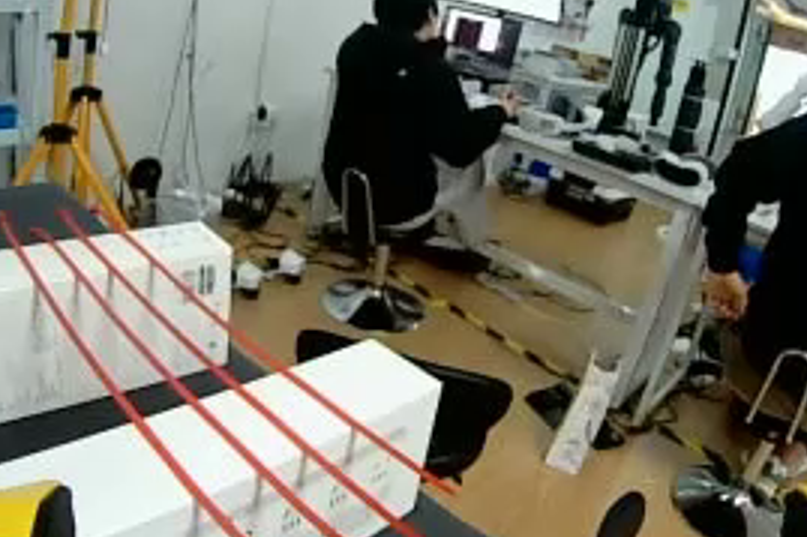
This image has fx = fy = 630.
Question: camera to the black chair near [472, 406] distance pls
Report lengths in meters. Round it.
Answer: about 0.84 m

